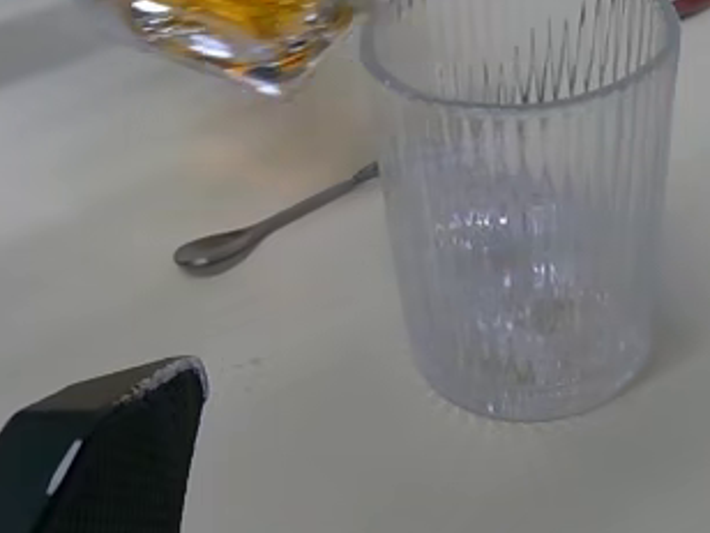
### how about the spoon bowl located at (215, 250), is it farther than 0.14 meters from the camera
yes

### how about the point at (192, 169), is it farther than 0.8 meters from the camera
no

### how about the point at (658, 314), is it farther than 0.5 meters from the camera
no

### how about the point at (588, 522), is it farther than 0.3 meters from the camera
no

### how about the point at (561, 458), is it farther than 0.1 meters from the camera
yes

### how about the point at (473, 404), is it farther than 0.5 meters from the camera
no

